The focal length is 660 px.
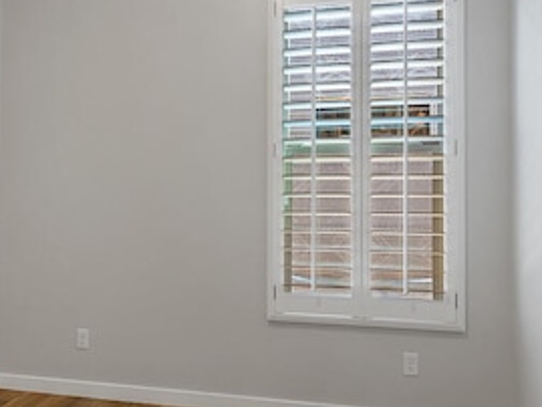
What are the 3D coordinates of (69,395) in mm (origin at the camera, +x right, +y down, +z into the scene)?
(-1151, 1091, 3686)

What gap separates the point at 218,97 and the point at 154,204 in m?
0.68

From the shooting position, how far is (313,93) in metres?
3.40

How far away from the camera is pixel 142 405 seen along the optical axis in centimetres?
356

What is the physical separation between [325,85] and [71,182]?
1521 mm

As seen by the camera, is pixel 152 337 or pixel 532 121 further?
pixel 152 337

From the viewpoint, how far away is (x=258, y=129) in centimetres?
348

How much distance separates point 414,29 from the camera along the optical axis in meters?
3.32

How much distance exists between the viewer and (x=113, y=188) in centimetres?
363

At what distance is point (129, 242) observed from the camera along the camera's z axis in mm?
3623

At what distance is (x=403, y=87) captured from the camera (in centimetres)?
332

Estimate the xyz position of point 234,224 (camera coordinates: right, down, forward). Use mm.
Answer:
(-204, 110, 3519)

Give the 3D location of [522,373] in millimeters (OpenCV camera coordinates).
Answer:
(1102, 752, 3116)

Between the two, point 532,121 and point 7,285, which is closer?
point 532,121

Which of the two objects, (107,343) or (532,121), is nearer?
(532,121)

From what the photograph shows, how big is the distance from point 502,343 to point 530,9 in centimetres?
154

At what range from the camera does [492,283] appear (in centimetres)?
329

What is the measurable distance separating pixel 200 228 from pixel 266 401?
96 centimetres

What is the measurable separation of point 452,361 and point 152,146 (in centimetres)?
188

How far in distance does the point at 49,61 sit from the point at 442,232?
2.35 meters

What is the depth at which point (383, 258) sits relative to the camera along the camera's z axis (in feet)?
11.0
